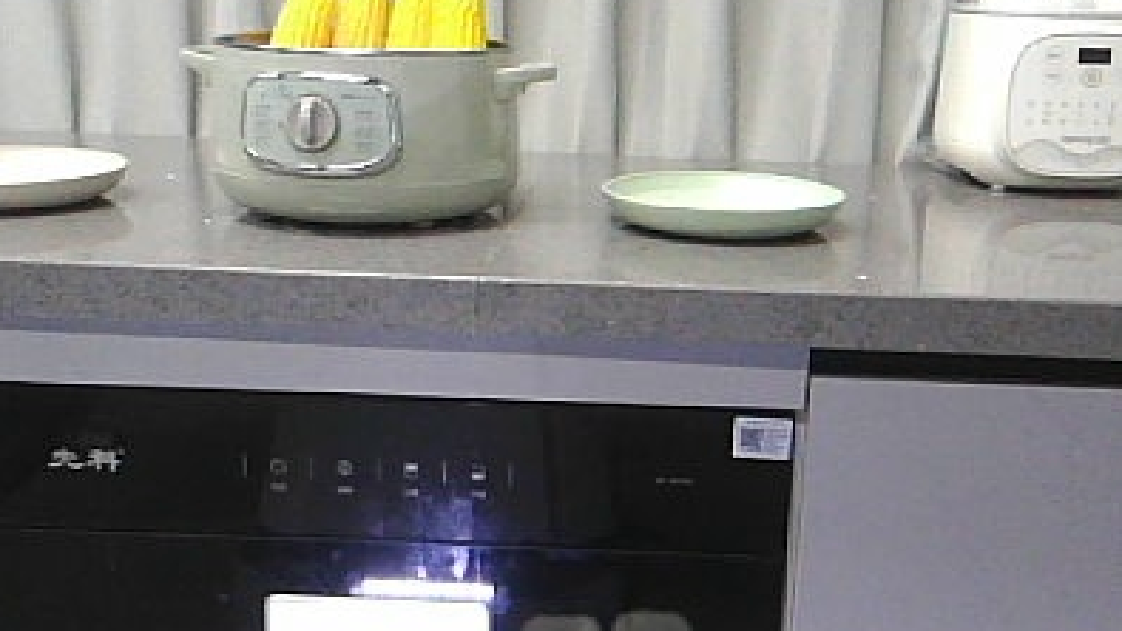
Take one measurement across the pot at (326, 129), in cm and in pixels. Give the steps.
Physical size: about 23.6 cm
Endpoints: (208, 124), (514, 139)
Size in the image = sqrt((514 - 208)^2 + (139 - 124)^2) = 306 px
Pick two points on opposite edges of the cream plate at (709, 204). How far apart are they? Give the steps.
Physical size: about 17.9 cm
Endpoints: (612, 204), (842, 204)
Size in the image = 842 - 612 = 230 px
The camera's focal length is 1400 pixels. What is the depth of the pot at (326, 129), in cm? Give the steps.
Depth = focal length * physical size / size in the image = 1400 * 23.6 / 306 = 108.0 cm
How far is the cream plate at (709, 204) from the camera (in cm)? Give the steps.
Depth = focal length * physical size / size in the image = 1400 * 17.9 / 230 = 109.0 cm
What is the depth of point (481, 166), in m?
1.08
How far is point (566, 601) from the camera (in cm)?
102.2
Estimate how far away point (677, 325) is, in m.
0.94
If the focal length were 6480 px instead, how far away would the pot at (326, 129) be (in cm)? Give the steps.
Depth = focal length * physical size / size in the image = 6480 * 23.6 / 306 = 499.8 cm
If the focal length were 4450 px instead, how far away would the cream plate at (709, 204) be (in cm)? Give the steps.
Depth = focal length * physical size / size in the image = 4450 * 17.9 / 230 = 346.3 cm
